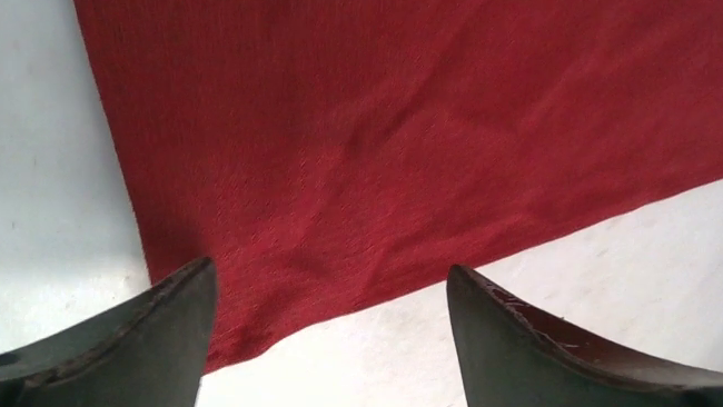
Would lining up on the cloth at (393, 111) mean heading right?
yes
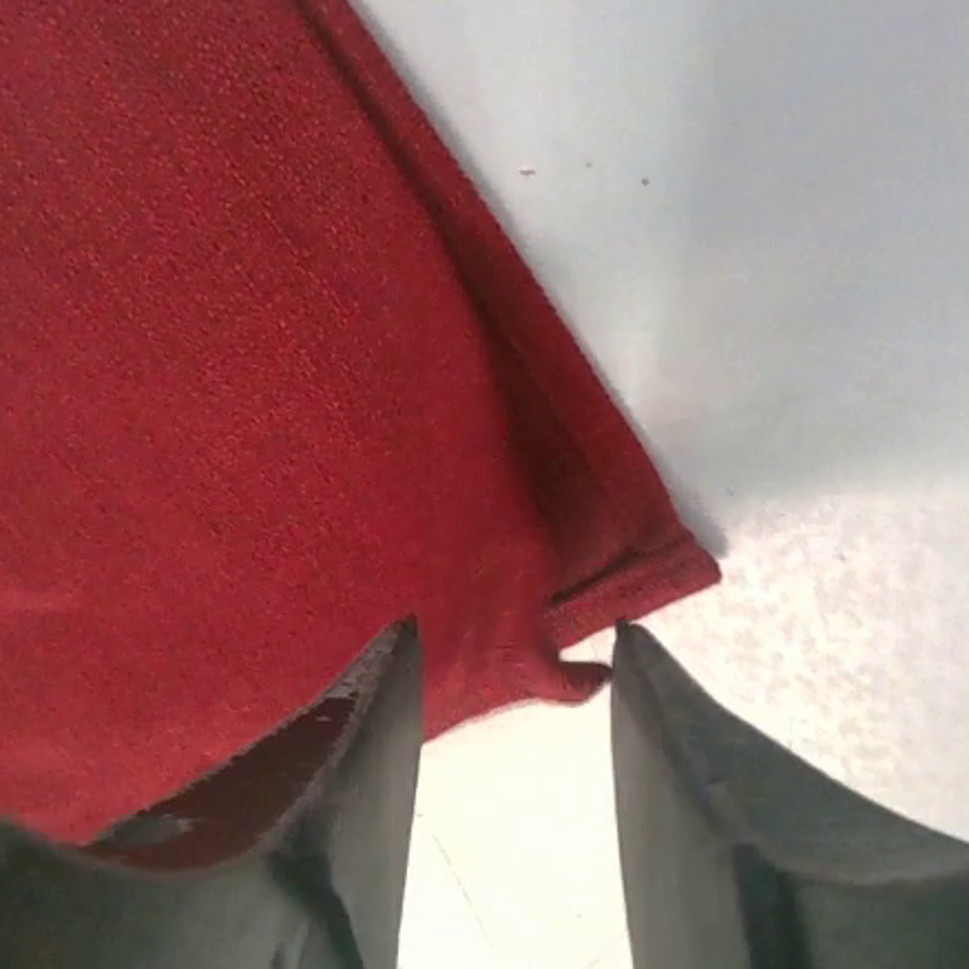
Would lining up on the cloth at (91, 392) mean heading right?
no
